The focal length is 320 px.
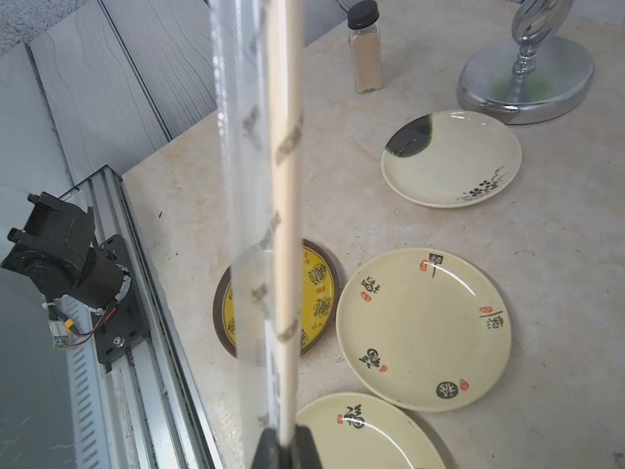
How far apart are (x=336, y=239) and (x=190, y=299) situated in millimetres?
200

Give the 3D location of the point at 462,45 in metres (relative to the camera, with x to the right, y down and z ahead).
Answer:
(0.230, -0.272, 0.536)

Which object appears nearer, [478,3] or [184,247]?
[184,247]

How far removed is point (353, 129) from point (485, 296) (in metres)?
0.291

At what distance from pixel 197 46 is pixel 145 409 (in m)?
0.564

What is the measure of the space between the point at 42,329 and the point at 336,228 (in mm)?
435

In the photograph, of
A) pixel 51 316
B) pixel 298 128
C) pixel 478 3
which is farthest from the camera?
pixel 478 3

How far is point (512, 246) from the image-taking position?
34.2 centimetres

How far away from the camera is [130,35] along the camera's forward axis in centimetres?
52.5

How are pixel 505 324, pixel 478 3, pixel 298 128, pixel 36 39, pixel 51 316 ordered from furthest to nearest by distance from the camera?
pixel 478 3 > pixel 36 39 > pixel 51 316 > pixel 505 324 > pixel 298 128

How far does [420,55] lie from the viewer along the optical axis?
550mm

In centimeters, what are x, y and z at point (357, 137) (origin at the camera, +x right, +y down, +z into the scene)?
(6.3, -13.1, 48.5)

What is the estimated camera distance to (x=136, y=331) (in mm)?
376

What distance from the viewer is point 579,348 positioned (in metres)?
0.279

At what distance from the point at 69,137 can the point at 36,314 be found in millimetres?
297

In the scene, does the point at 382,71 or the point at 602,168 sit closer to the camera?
the point at 602,168

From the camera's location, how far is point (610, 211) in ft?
1.105

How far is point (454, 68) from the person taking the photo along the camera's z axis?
512 mm

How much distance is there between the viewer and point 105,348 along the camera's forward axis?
0.373 meters

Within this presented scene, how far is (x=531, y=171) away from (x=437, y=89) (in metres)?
0.185

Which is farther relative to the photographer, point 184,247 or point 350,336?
point 184,247

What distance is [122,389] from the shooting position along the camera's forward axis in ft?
1.137

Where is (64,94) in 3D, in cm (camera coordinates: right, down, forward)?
(-41.5, -21.7, 51.4)
